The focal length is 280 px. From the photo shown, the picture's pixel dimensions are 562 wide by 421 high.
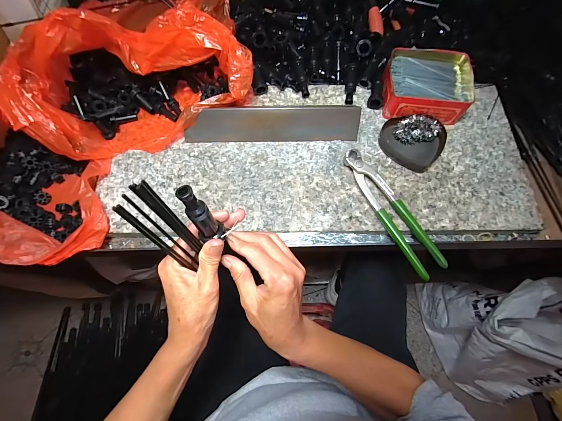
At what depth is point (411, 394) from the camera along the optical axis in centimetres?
29.9

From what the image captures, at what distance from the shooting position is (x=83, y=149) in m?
0.401

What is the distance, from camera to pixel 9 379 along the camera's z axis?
4.051ft

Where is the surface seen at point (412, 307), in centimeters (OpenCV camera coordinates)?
(51.2, 37.8, 107.2)

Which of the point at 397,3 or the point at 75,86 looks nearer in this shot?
the point at 75,86

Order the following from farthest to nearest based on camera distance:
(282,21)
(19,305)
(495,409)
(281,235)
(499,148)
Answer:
(19,305), (495,409), (282,21), (499,148), (281,235)

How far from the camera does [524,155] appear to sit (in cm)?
44.0

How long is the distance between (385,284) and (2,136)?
0.698 metres

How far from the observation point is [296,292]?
264 millimetres

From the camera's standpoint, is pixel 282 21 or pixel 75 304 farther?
pixel 75 304

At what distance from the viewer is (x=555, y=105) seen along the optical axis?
41.6 centimetres

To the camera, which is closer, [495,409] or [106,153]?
[106,153]

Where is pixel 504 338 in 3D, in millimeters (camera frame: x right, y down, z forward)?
(544, 312, 671)

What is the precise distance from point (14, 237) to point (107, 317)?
815 mm

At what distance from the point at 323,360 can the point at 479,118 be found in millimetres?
439

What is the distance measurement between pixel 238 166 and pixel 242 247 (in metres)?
0.185

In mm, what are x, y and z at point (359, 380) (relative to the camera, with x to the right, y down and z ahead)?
(84, 182, 294)

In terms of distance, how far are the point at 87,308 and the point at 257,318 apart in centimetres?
109.3

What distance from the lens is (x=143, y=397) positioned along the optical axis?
10.24 inches

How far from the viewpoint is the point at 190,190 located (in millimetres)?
220

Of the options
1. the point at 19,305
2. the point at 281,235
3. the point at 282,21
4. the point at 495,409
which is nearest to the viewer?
the point at 281,235

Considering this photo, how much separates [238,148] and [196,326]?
0.271m

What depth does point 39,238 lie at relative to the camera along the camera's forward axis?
369mm
